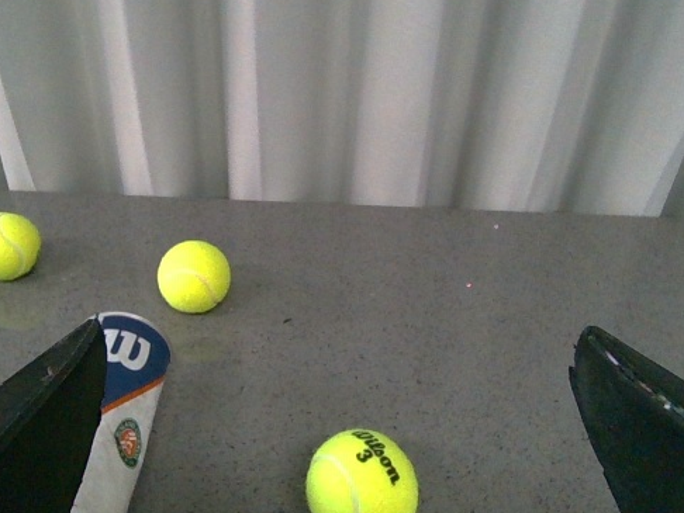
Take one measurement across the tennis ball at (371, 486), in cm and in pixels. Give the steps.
True size ~ 6.6 cm
Opposite edges: (306, 486), (418, 486)
Size in the image = 418 - 306 = 112 px
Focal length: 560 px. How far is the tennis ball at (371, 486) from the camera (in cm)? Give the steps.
Distance = focal length * true size / size in the image = 560 * 6.6 / 112 = 33.0 cm
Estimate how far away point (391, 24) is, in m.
0.61
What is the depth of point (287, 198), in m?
0.73
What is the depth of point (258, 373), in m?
0.47
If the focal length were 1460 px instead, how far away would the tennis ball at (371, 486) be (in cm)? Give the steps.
Distance = focal length * true size / size in the image = 1460 * 6.6 / 112 = 86.0 cm
